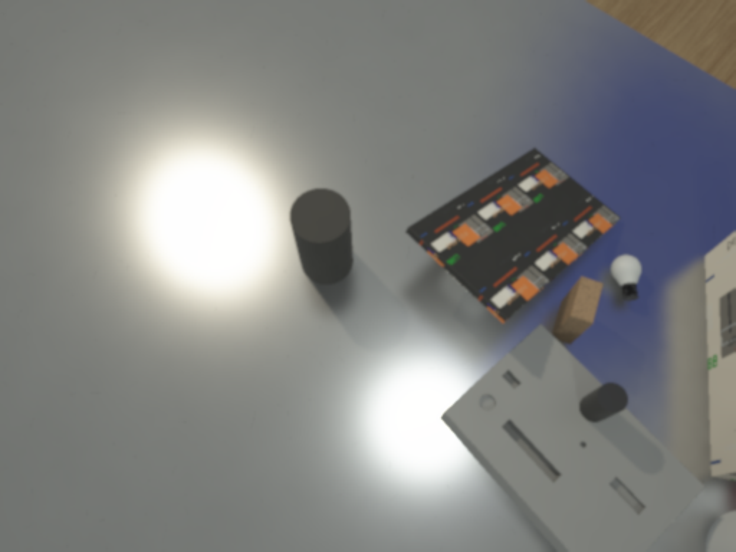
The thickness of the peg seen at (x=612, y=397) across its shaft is 2.0 cm.
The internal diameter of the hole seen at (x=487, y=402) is 1.2 cm.
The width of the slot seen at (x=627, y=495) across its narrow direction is 0.8 cm.
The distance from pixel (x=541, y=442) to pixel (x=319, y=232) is 21.8 cm.
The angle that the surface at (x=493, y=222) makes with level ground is 22 degrees.
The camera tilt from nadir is 22 degrees.
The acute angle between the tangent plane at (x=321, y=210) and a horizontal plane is 0 degrees.
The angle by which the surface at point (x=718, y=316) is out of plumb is 0 degrees.
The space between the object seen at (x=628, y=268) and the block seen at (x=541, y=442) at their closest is 7.5 cm.
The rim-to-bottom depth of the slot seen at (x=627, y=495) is 0.6 cm.
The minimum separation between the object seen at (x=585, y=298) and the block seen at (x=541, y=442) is 1.0 cm.
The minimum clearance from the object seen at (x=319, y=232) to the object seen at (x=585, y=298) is 17.2 cm.
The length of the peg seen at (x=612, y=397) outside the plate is 4.0 cm.
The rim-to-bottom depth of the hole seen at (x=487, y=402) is 0.4 cm.
